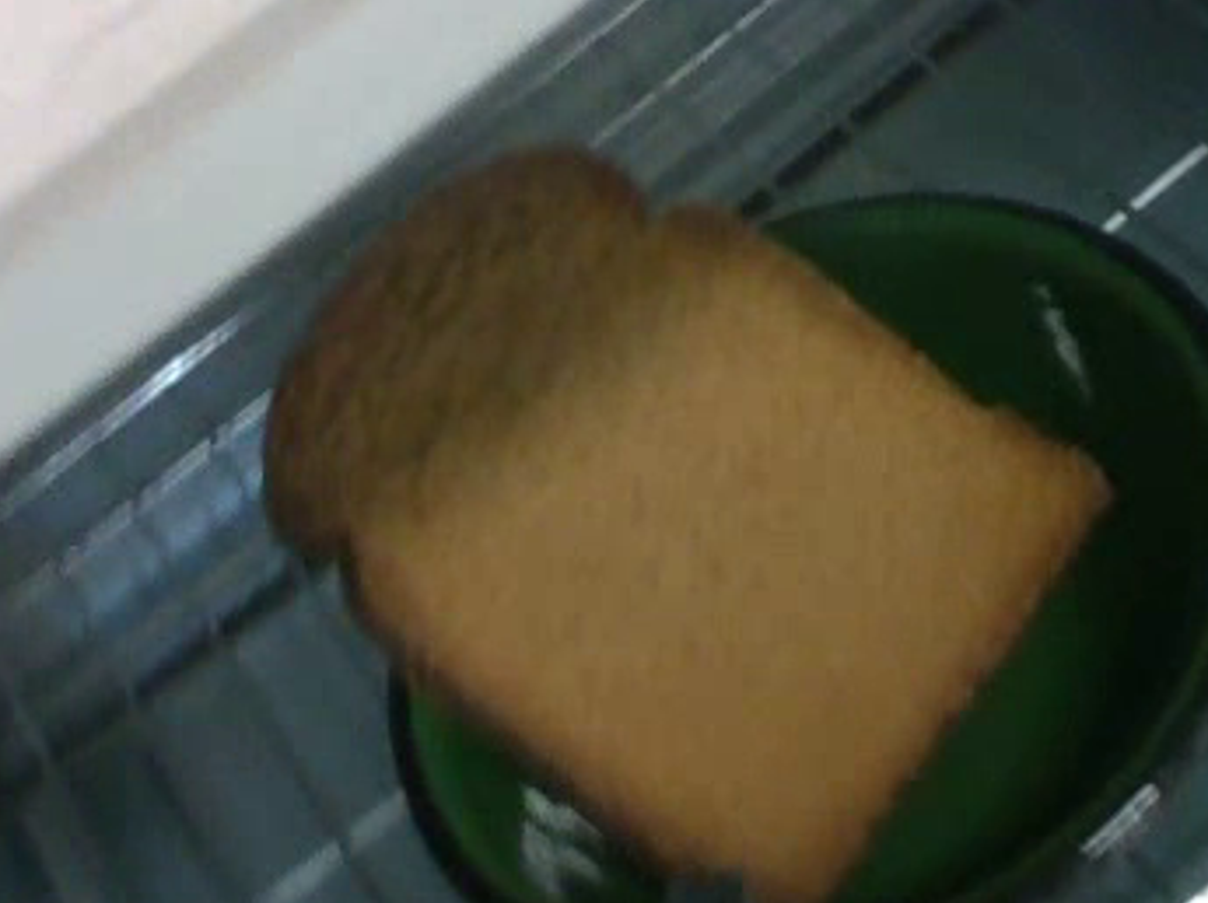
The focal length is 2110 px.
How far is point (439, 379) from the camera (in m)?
0.376
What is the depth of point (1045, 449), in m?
0.390
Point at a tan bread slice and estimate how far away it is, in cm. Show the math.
Pixel: (632, 484)
Edge pixels: (345, 293), (950, 716)
Apparent size = sqrt((950 - 345)^2 + (716 - 293)^2) = 738 px
Actual size ≈ 13.1 cm
Depth = focal length * actual size / apparent size = 2110 * 13.1 / 738 = 37.5 cm
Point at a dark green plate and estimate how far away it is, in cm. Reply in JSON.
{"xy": [1052, 320], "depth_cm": 38.5}
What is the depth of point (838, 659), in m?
0.370
